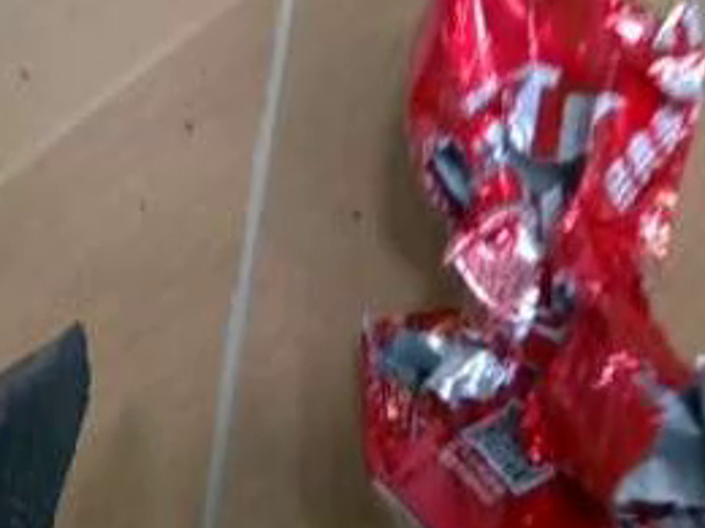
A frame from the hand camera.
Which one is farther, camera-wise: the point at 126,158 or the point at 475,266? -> the point at 126,158
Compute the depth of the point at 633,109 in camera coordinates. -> 0.167 meters
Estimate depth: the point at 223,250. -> 0.198 meters
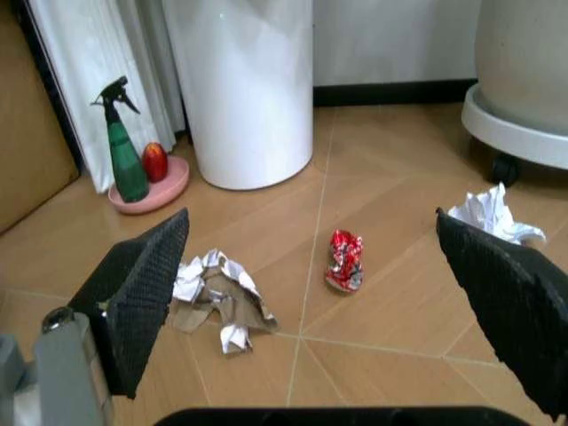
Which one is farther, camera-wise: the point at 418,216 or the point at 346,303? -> the point at 418,216
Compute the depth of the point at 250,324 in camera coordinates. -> 0.437 meters
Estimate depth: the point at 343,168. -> 0.771 meters
